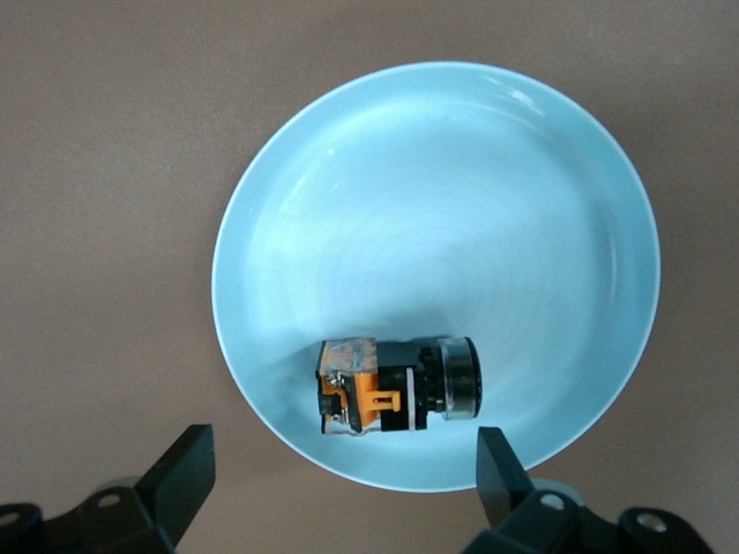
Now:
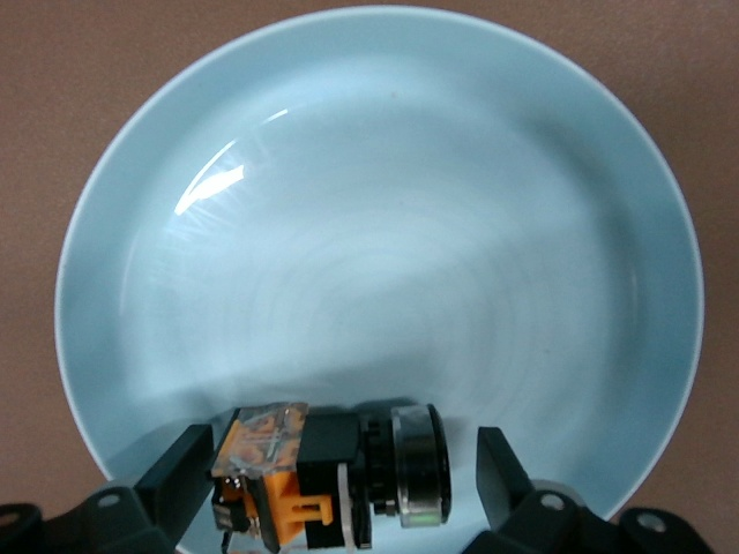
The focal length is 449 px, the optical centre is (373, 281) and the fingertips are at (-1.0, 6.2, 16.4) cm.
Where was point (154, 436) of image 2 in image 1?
[264, 359]
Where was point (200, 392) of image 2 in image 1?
[296, 329]
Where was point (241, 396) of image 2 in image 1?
[326, 332]
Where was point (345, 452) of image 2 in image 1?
[411, 361]
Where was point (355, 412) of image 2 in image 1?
[411, 342]
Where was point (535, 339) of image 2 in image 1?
[540, 294]
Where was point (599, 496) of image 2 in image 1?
[580, 417]
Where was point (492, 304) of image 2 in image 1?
[511, 267]
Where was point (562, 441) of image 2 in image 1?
[558, 373]
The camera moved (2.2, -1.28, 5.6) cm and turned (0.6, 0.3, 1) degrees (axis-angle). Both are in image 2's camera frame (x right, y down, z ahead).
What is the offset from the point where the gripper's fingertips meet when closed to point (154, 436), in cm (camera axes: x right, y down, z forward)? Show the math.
Same point in image 1: (264, 359)
Lens distortion: small
With the camera's turn undone = (264, 359) rotated by (-0.6, -0.3, -1) degrees = (263, 366)
Disparity in x = 263 - 154 = 109 px
Pixels from centre = 263 - 373 = -110 px
Depth = (focal length · move right - pixels from centre · move ahead) / disparity = (449 · 2.2 - (-110) · 5.6) / 109 = (987.8 - (-616)) / 109 = 1603.8 / 109 = 14.7 cm
Right of the camera = (x - centre x) · depth / focal length = (154 - 373) · 14.7 / 449 = -7.2 cm
Down from the camera = (y - centre y) · depth / focal length = (436 - 281) · 14.7 / 449 = 5.1 cm
Offset = (right, down, depth) - fingertips = (-7.2, 5.1, 14.7) - (-1.0, 6.2, 16.4) = (-6.2, -1.1, -1.7) cm
Between the fingers? no
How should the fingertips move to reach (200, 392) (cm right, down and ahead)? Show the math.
Same point in image 1: (296, 329)
Lens distortion: small
With the camera's turn undone = (296, 329) rotated by (-0.6, -0.3, -1) degrees = (294, 335)
Disparity in x = 294 - 200 = 94 px
Pixels from centre = 294 - 373 = -79 px
Depth = (focal length · move right - pixels from centre · move ahead) / disparity = (449 · 2.2 - (-79) · 5.6) / 94 = (987.8 - (-442.4)) / 94 = 1430.2 / 94 = 15.2 cm
Right of the camera = (x - centre x) · depth / focal length = (200 - 373) · 15.2 / 449 = -5.9 cm
Down from the camera = (y - centre y) · depth / focal length = (392 - 281) · 15.2 / 449 = 3.8 cm
Offset = (right, down, depth) - fingertips = (-5.9, 3.8, 15.2) - (-1.0, 6.2, 16.4) = (-4.9, -2.4, -1.2) cm
Between the fingers? no
